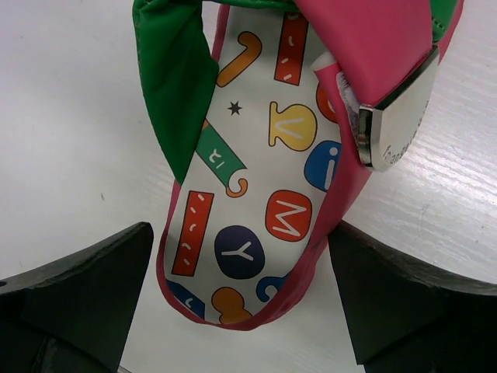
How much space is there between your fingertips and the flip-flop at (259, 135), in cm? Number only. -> 4.5
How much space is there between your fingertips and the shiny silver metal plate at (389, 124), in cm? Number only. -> 8.5
